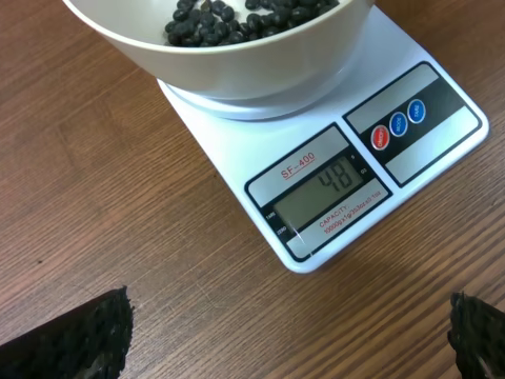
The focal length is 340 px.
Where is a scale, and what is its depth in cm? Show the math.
Location: (322, 166)
Edge pixels: (226, 183), (418, 45)
Size in the image = √((418 − 226)² + (183 − 45)²) = 236 px
True size ≈ 15.0 cm
Distance = focal length × true size / size in the image = 340 × 15.0 / 236 = 21.6 cm
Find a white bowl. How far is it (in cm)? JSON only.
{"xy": [249, 70], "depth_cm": 14.4}
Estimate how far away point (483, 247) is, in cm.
20.1
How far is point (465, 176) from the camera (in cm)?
21.5
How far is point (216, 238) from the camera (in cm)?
21.4
